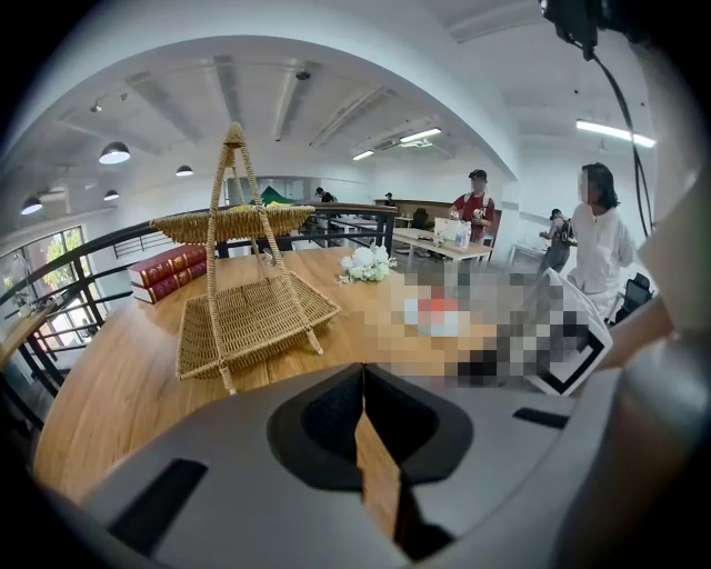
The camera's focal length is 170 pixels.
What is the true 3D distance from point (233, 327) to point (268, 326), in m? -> approx. 0.067 m
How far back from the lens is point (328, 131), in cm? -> approx. 364.7 cm
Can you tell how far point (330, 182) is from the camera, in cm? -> approx. 502.0 cm
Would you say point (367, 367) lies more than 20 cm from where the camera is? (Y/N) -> N
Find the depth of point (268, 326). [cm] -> approx. 28.4 cm
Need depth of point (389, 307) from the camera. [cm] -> approx. 40.8 cm
